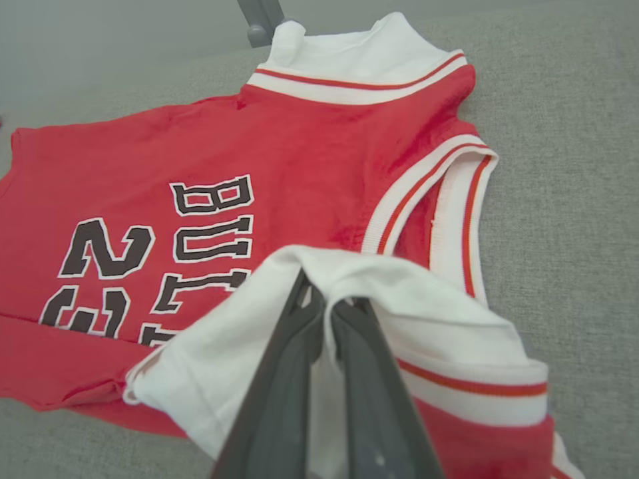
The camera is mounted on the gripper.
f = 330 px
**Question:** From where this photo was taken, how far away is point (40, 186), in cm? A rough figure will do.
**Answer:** ~28 cm

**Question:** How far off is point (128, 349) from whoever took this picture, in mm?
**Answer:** ~176 mm

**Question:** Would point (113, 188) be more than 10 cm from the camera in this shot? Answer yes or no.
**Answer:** yes

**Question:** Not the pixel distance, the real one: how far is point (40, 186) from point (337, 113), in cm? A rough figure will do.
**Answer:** ~27 cm

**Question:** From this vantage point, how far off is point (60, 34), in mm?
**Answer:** ~666 mm

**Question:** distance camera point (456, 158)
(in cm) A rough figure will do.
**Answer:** ~18 cm

